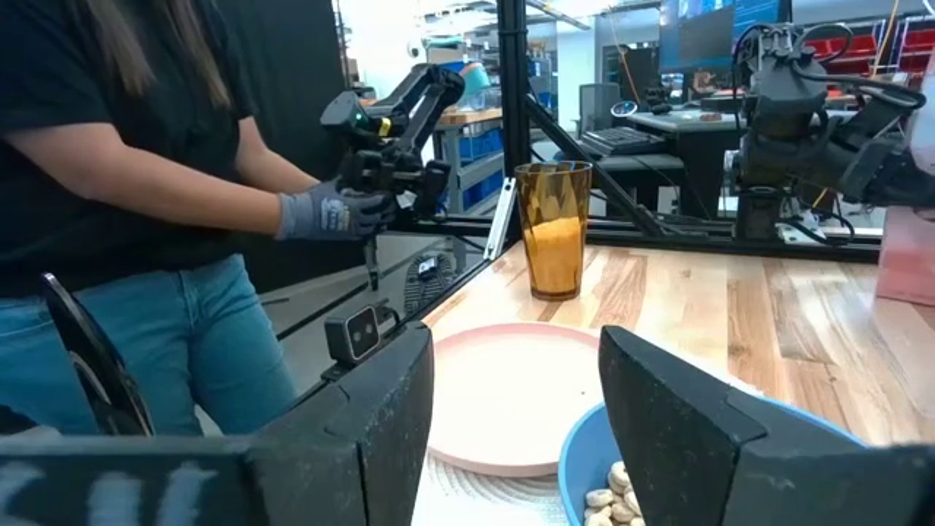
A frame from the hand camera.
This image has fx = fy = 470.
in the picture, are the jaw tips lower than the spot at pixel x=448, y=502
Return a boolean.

false

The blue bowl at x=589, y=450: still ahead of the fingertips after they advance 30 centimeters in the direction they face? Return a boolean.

false

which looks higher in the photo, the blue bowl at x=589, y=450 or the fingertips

the fingertips

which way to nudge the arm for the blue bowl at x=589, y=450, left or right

right

